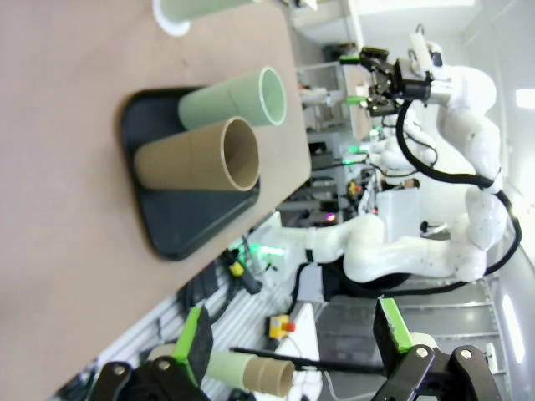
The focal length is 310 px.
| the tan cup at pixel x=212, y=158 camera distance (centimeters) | 32 |
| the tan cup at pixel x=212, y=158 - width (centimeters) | 7 |
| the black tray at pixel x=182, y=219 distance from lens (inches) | 19 |
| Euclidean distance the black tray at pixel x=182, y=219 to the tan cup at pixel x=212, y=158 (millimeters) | 196 |
